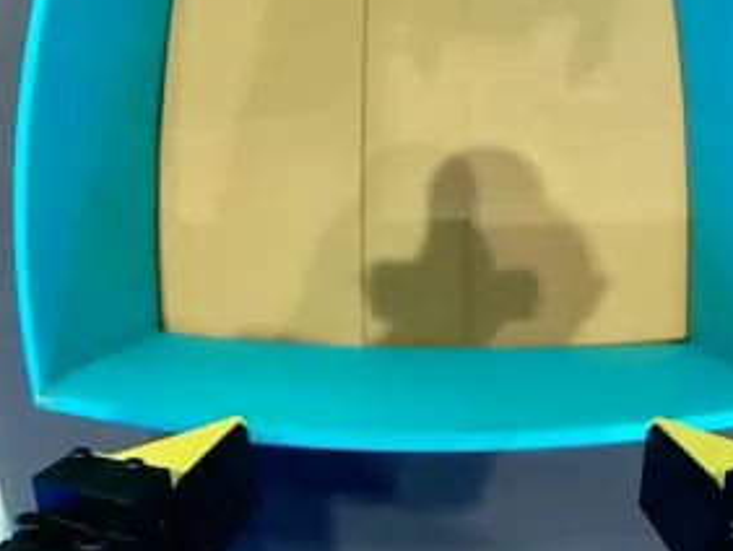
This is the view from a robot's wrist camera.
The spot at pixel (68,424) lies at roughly 40 centimeters from the camera.
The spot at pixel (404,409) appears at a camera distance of 24 centimeters.
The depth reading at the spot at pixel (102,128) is 29 centimeters.
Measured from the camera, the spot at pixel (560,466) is 34 centimeters away.
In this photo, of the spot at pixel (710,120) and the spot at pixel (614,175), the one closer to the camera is the spot at pixel (710,120).
